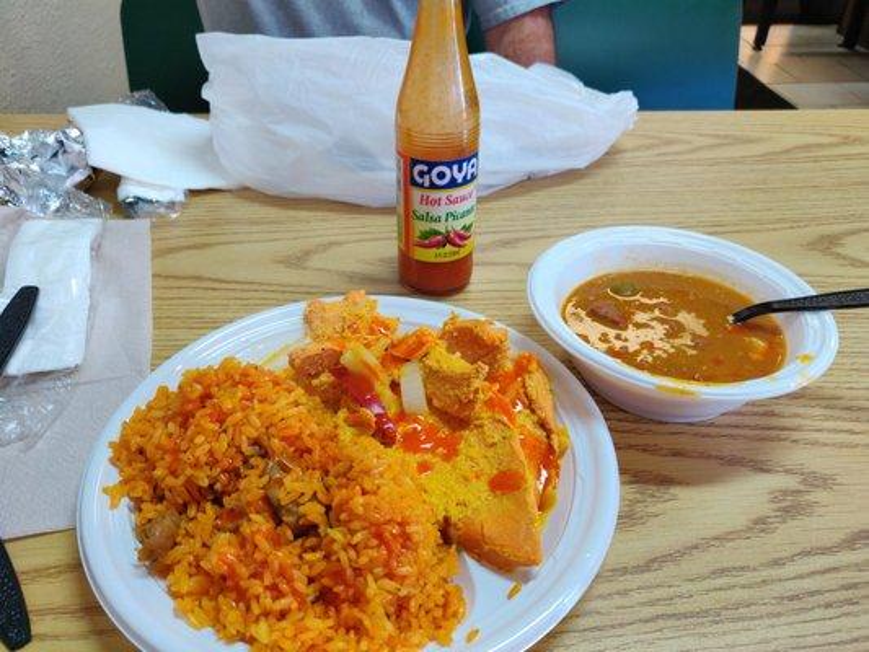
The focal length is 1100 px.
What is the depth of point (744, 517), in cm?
51.1
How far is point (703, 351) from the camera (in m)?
0.556
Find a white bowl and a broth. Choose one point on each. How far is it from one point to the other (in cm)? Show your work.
White bowl: pixel (685, 259), depth: about 60.4 cm
Broth: pixel (674, 326), depth: about 57.2 cm
Gap in the image plane: about 3.9 cm
Depth gap = 60.4 - 57.2 = 3.2 cm
Distance = sqrt(gap in the image plane^2 + depth gap^2) = sqrt(3.9^2 + 3.2^2) = 5.0 cm
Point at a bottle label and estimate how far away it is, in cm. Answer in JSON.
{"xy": [436, 207], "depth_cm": 58.8}
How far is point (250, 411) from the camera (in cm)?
49.9
